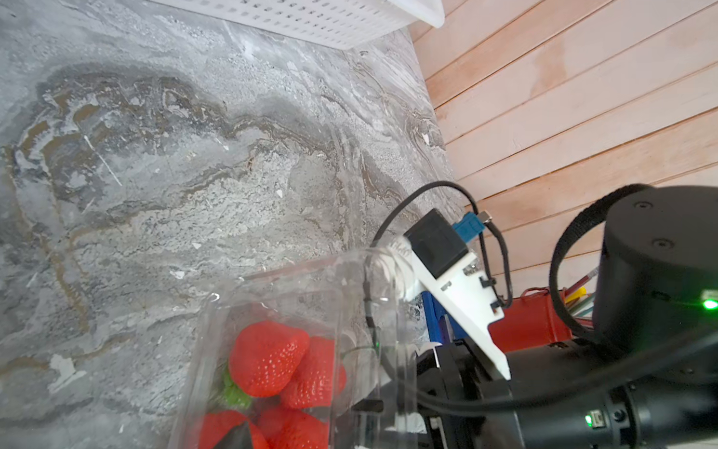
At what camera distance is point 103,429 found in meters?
0.134

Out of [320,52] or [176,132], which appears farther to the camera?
[320,52]

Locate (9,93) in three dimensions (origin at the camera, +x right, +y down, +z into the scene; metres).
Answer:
(-0.154, -0.053, 0.150)

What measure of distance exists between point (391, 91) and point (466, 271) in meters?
0.328

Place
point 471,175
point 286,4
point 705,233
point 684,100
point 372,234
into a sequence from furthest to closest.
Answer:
1. point 471,175
2. point 684,100
3. point 372,234
4. point 286,4
5. point 705,233

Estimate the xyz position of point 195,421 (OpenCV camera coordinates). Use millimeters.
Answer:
(-83, 94, 160)

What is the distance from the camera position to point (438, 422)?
155 mm

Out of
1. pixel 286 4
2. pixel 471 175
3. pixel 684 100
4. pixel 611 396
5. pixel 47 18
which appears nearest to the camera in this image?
pixel 611 396

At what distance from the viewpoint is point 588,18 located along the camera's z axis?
492 millimetres

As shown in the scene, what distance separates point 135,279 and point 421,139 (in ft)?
1.307

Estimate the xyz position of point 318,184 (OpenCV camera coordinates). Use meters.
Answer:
(-0.035, -0.031, 0.283)

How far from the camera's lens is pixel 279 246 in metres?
0.233

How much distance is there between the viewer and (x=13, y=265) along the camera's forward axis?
0.132 metres

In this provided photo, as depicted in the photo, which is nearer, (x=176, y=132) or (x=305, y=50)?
(x=176, y=132)

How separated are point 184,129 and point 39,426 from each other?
153mm

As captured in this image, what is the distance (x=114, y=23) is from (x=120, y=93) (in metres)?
0.042

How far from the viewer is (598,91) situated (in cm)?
49.2

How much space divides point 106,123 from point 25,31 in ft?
0.149

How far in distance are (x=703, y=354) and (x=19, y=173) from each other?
28.4 centimetres

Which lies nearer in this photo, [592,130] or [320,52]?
[320,52]

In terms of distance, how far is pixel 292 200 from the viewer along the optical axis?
0.256m

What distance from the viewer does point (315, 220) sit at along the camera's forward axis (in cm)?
26.7

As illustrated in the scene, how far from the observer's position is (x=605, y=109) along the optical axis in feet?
1.605
